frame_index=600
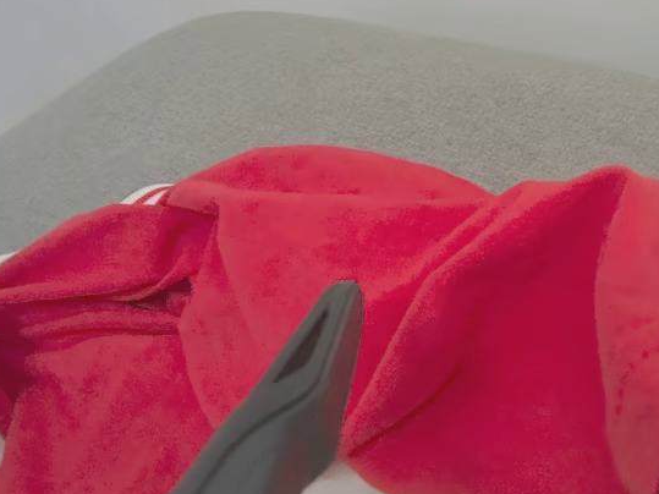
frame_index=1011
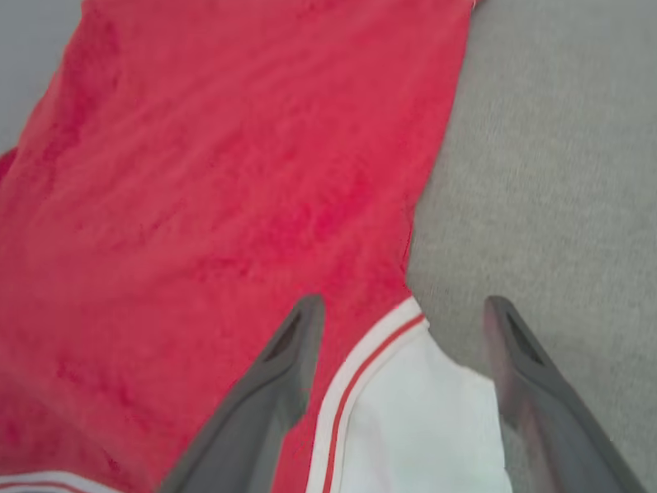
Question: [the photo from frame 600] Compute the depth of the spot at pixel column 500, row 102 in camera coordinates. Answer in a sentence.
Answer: The distance from the camera to the spot at pixel column 500, row 102 comes out to 338 mm.

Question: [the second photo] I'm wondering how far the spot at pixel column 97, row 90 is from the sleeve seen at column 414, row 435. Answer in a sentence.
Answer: distance from the sleeve seen at column 414, row 435 to the spot at pixel column 97, row 90 is roughly 338 mm

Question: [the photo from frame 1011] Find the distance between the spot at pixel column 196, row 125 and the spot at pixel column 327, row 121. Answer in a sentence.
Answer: Taking depth into account, the spot at pixel column 196, row 125 and the spot at pixel column 327, row 121 are 96 mm apart.

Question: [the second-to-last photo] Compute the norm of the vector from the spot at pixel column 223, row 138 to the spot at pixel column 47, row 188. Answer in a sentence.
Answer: Going straight from the spot at pixel column 223, row 138 to the spot at pixel column 47, row 188 covers 114 mm.

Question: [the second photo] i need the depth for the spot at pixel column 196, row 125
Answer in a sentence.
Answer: The spot at pixel column 196, row 125 has a depth from the camera of 304 mm.

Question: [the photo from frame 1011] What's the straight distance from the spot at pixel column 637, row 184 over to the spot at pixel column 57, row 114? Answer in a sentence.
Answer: The 3D distance between the spot at pixel column 637, row 184 and the spot at pixel column 57, row 114 comes to 404 mm.

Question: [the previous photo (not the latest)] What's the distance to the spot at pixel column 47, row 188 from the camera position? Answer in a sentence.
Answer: Relative to the camera, the spot at pixel column 47, row 188 sits at a depth of 418 mm.

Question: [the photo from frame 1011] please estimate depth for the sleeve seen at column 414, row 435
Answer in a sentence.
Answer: The distance between the lens and the sleeve seen at column 414, row 435 is 187 mm.

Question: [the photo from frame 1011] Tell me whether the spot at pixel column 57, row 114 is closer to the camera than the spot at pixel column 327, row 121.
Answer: No.

